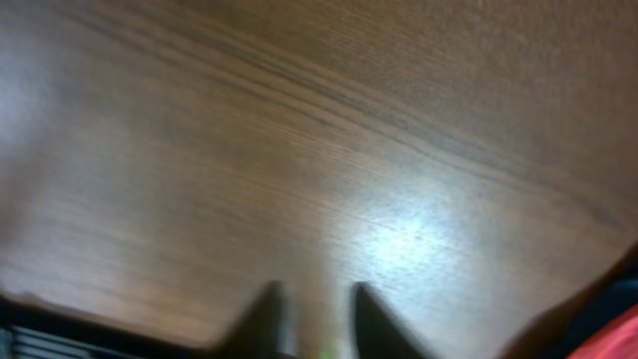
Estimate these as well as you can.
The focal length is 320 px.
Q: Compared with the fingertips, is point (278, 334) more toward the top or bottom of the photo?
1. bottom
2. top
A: 1.
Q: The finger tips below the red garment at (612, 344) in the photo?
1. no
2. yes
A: 1.
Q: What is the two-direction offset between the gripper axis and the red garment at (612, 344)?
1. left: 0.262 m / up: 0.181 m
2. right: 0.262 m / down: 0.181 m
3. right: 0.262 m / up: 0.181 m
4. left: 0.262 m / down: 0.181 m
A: 2.
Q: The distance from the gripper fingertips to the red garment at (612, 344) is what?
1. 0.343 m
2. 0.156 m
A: 1.
